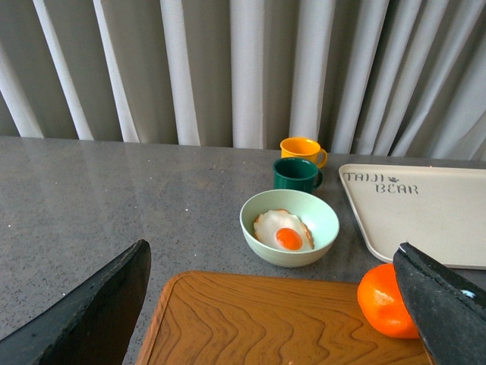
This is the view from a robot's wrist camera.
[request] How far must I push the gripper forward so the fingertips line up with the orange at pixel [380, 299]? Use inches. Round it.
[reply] 5 inches.
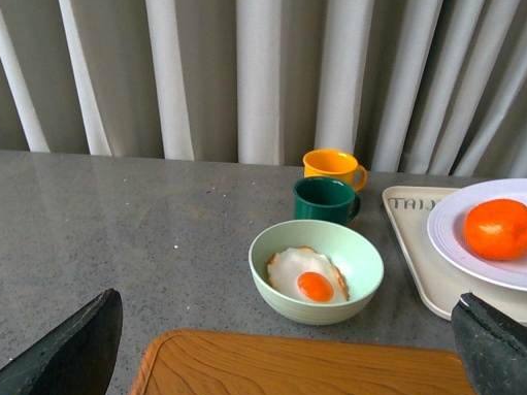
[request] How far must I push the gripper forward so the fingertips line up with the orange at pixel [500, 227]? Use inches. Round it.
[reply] 12 inches.
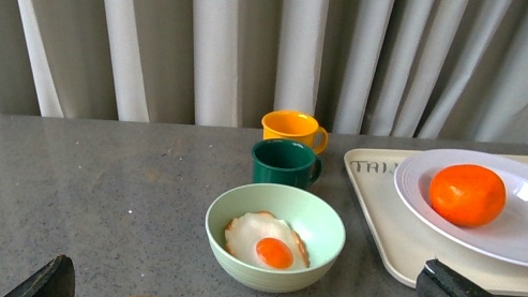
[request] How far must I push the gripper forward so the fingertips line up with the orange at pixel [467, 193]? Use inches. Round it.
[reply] 12 inches.
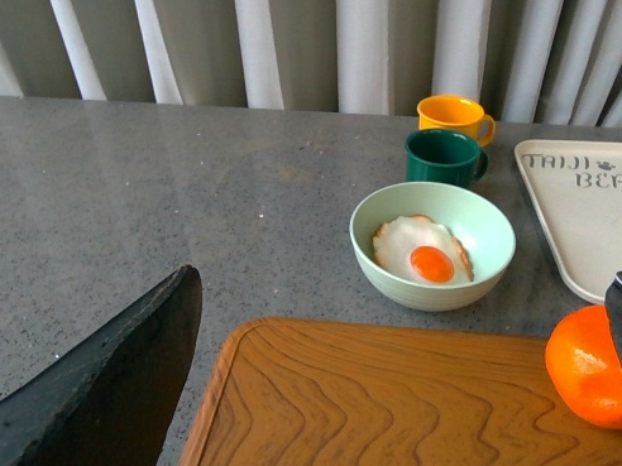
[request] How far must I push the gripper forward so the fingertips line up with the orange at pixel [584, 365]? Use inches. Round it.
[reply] 5 inches.
